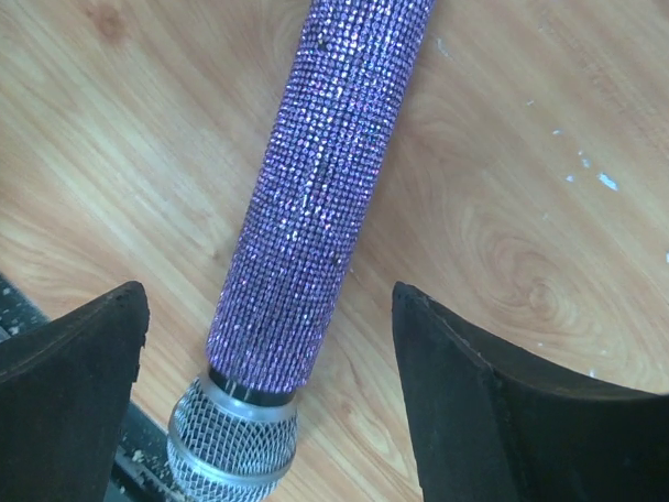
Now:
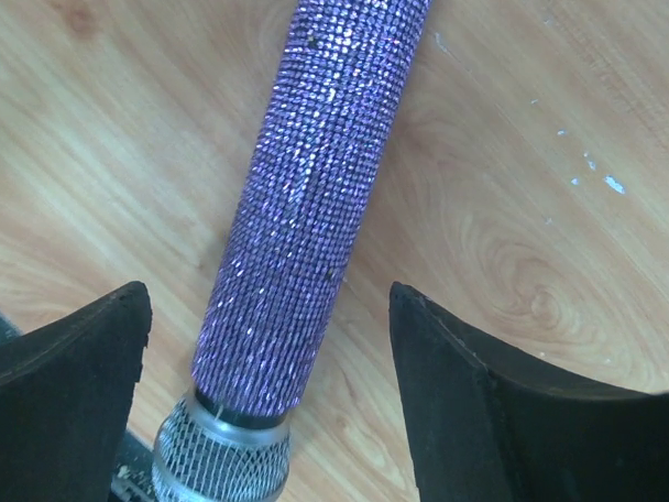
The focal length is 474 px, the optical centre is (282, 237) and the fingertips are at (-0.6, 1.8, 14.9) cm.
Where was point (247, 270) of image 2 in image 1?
[259, 254]
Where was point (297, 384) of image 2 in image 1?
[304, 365]
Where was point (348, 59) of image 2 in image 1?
[354, 60]
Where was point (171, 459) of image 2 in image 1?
[185, 433]
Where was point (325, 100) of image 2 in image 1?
[333, 97]
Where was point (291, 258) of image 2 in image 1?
[300, 243]
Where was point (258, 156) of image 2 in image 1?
[271, 149]
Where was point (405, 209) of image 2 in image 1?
[408, 203]
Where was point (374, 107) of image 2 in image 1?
[378, 104]
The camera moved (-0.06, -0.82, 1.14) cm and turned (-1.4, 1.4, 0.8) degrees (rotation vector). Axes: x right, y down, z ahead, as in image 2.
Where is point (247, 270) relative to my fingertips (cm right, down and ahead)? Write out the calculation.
Same point in image 1: (259, 254)
Lens distortion: small
Corrected for the turn = (259, 254) rotated by (1.4, -1.4, -0.8) degrees = (248, 243)
Shift in y = 243 - 270 = -27 px
Pixels from centre = 243 - 237 = 6 px
Depth = (focal length × move down - pixels from centre × move ahead) / shift = (474 × (-0.82) - 6 × 1.14) / (-27) = (-388.68 - 6.84) / (-27) = -395.52 / (-27) = 14.6 cm
Right of the camera = (x - centre x) × depth / focal length = (247 - 282) × 14.6 / 474 = -1.1 cm
Down from the camera = (y - centre y) × depth / focal length = (270 - 237) × 14.6 / 474 = 1.0 cm
Offset = (right, down, depth) - fingertips = (-1.1, 1.0, 14.6) - (-0.6, 1.8, 14.9) = (-0.5, -0.8, -0.3) cm
Would closing now pinch that exact spot? yes
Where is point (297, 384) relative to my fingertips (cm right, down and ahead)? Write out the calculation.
Same point in image 1: (304, 365)
Lens distortion: small
Corrected for the turn = (304, 365) rotated by (1.4, -1.4, -0.8) degrees = (294, 352)
Shift in y = 352 - 384 = -32 px
Pixels from centre = 352 - 237 = 115 px
Depth = (focal length × move down - pixels from centre × move ahead) / shift = (474 × (-0.82) - 115 × 1.14) / (-32) = (-388.68 - 131.1) / (-32) = -519.78 / (-32) = 16.2 cm
Right of the camera = (x - centre x) × depth / focal length = (297 - 282) × 16.2 / 474 = 0.5 cm
Down from the camera = (y - centre y) × depth / focal length = (384 - 237) × 16.2 / 474 = 5.0 cm
Offset = (right, down, depth) - fingertips = (0.5, 5.0, 16.2) - (-0.6, 1.8, 14.9) = (1.1, 3.2, 1.3) cm
Would closing now pinch that exact spot? no
